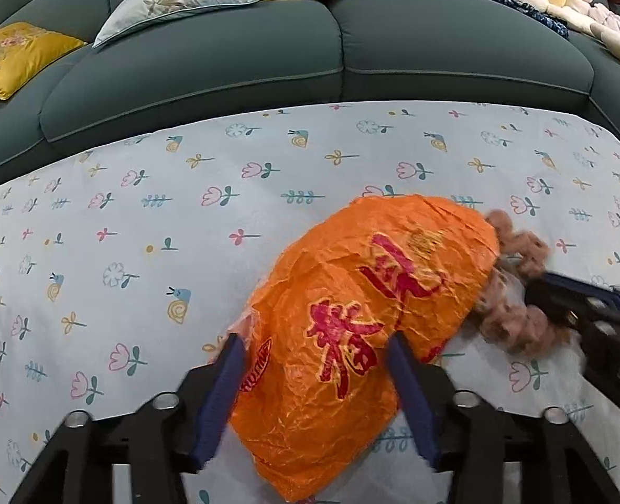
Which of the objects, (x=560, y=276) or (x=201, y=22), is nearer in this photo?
(x=560, y=276)

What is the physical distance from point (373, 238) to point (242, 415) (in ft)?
0.269

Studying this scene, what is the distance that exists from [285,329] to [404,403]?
47mm

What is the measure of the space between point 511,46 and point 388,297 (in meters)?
0.742

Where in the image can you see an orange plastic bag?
[366, 321]

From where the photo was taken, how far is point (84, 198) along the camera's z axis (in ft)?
0.668

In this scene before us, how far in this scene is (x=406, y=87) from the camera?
22.55 inches

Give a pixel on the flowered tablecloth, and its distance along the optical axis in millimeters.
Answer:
(104, 253), 174 millimeters

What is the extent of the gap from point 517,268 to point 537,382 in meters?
0.061

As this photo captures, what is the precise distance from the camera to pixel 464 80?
0.552 m

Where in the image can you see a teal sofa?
[313, 53]

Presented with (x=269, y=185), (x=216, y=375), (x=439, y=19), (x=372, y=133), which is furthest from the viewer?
(x=439, y=19)

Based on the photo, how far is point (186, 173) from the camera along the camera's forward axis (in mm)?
207

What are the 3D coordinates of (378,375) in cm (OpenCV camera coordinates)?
(2.4, 4.3, 10.5)

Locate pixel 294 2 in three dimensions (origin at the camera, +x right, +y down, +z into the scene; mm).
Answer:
(-37, -558, 565)

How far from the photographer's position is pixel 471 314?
14.0 centimetres

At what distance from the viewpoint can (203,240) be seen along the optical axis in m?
0.175

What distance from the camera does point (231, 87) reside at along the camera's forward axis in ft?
1.779

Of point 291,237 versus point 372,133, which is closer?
point 291,237

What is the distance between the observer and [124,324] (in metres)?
0.147
